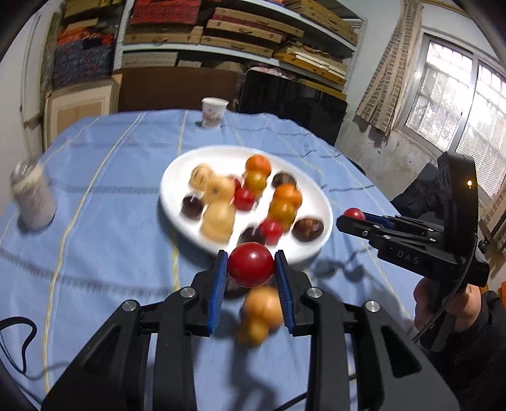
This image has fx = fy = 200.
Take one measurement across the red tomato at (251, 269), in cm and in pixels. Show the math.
Real size: about 2.8 cm
Edges: (246, 243), (255, 287)
Size in pixels = sqrt((255 - 246)^2 + (287 - 243)^2) = 45 px
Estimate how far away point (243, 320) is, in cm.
15.6
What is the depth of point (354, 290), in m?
0.220
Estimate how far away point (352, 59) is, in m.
1.301
